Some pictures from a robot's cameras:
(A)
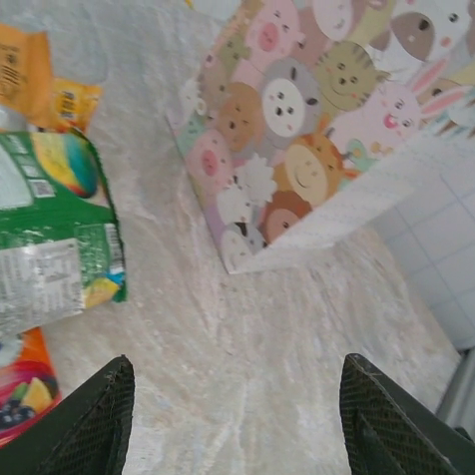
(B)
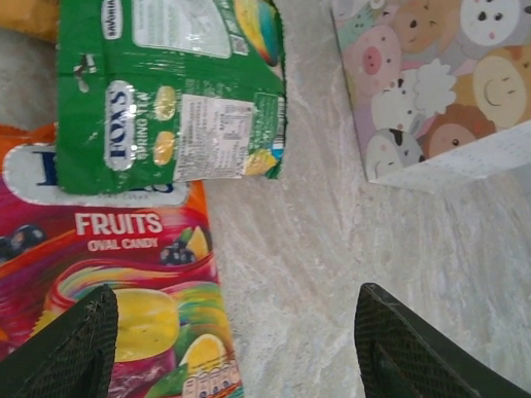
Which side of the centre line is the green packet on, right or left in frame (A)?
Left
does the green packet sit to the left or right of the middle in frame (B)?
Left
